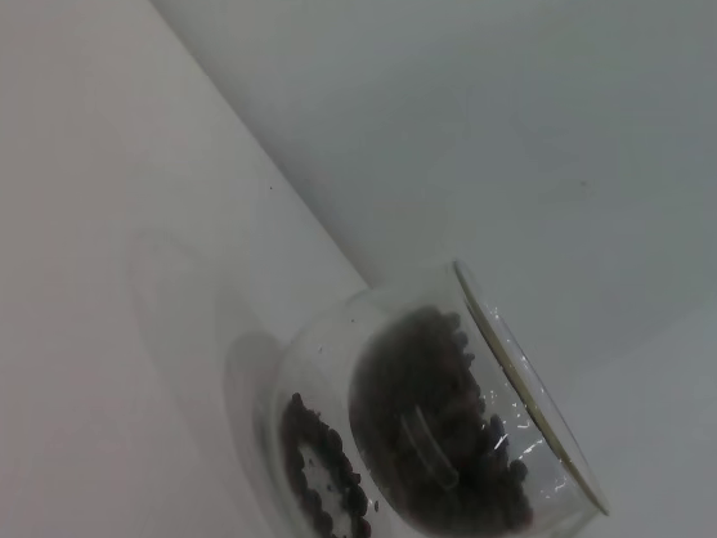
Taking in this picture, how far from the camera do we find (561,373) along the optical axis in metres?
0.581

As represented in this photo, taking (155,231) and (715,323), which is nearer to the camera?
(155,231)

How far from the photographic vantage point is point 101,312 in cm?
19.8

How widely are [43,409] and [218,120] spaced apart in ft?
0.916

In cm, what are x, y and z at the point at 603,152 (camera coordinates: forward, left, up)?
(49.0, -15.2, 7.2)

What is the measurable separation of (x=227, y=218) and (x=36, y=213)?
0.141 meters

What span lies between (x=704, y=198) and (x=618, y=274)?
7.3 cm

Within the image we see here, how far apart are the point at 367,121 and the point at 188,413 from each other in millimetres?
293

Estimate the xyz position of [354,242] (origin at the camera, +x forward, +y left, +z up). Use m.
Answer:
(0.512, 0.003, 0.017)

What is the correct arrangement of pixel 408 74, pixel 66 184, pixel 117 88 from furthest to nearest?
pixel 408 74
pixel 117 88
pixel 66 184

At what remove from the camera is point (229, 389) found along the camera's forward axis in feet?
0.789

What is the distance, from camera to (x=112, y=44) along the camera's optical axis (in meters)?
0.328

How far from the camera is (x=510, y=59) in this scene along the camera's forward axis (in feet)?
1.486

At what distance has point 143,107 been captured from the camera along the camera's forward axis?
31.8 centimetres

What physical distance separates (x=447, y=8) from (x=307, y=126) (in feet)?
0.340

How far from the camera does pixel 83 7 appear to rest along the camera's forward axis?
12.68 inches

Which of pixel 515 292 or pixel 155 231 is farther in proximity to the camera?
pixel 515 292

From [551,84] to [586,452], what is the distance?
0.309 m

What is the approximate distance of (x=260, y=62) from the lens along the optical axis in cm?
44.6

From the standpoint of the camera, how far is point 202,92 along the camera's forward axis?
0.420 meters

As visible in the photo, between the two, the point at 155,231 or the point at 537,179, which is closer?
the point at 155,231

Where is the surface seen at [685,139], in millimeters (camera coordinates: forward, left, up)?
(491, -203, 80)

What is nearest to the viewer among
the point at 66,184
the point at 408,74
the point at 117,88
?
the point at 66,184
